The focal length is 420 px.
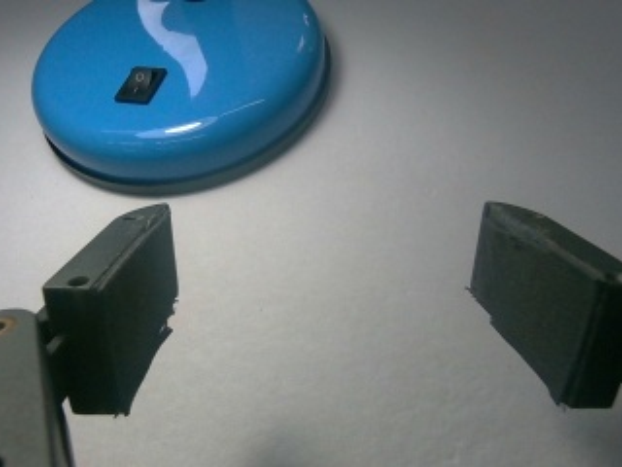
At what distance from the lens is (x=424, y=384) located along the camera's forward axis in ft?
0.422

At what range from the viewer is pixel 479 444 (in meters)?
0.120

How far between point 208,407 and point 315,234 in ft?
0.229

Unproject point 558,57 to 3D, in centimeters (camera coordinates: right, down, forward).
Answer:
(11.7, -8.3, 20.4)

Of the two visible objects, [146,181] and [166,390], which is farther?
[146,181]

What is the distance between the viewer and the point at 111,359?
67 millimetres

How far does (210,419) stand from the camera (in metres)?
0.127

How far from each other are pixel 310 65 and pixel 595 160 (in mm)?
121

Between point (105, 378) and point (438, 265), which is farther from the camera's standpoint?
point (438, 265)

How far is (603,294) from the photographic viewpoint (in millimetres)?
67

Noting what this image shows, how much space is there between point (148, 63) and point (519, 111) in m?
0.163

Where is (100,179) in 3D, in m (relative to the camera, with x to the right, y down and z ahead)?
(-0.089, -0.023, 0.175)

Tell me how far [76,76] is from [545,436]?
21.9 cm

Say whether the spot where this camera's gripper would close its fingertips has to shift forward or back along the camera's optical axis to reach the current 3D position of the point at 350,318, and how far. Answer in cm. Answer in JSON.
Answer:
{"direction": "forward", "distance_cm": 2.8}

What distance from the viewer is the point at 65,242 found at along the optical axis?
6.45 inches

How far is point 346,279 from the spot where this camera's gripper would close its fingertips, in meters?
0.038

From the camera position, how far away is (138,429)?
0.126 m

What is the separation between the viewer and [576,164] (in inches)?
6.67

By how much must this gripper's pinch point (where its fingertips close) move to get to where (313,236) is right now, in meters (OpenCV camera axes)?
(-0.003, -0.005, 0.046)

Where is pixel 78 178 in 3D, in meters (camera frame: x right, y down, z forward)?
(-0.102, -0.024, 0.181)

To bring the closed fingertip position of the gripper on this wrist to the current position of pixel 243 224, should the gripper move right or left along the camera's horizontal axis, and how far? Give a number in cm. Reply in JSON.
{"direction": "left", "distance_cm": 3.1}

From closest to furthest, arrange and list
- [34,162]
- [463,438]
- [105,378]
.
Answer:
1. [105,378]
2. [463,438]
3. [34,162]

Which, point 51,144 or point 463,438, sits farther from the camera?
point 51,144

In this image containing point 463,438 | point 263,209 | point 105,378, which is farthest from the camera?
point 263,209

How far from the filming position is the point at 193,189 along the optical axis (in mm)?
174

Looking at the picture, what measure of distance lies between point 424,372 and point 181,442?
7.6 centimetres
